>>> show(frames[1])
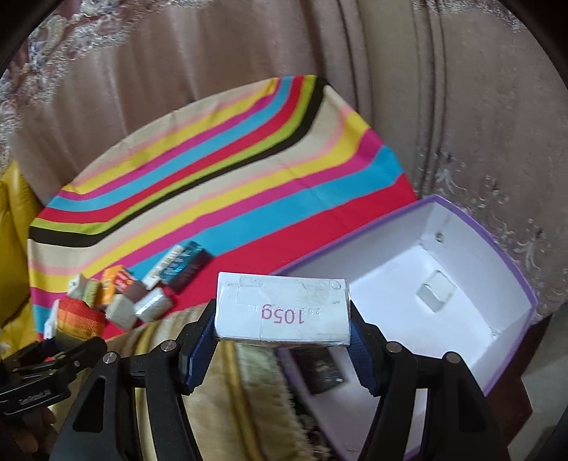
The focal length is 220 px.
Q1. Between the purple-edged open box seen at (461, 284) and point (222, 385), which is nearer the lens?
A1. I'd say point (222, 385).

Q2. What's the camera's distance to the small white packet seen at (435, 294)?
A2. Estimated at 25.0 centimetres.

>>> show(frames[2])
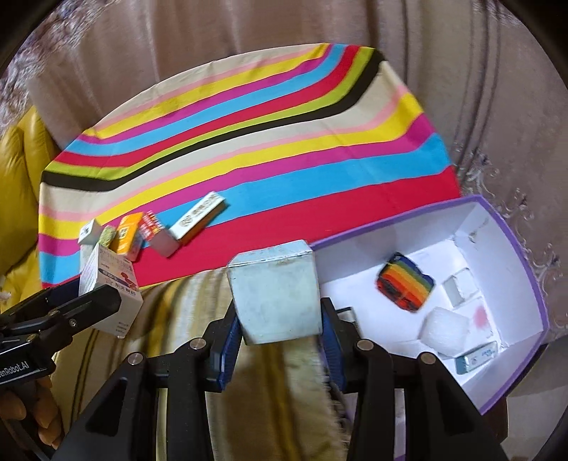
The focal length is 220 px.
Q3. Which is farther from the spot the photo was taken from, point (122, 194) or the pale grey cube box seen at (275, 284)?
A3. I think point (122, 194).

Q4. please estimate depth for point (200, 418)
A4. Roughly 4.3 centimetres from the viewpoint.

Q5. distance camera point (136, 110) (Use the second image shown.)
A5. I'd estimate 47.0 centimetres.

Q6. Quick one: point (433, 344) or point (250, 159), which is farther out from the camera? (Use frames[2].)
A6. Point (250, 159) is further away.

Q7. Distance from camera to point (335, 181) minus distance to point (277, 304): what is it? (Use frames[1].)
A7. It's 26.6 centimetres deeper.

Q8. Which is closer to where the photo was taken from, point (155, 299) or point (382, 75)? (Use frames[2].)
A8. It looks like point (155, 299) is nearer.

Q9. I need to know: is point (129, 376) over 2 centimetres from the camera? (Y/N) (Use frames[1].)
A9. Y

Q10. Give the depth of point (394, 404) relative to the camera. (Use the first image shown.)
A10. I'd estimate 4.0 centimetres.

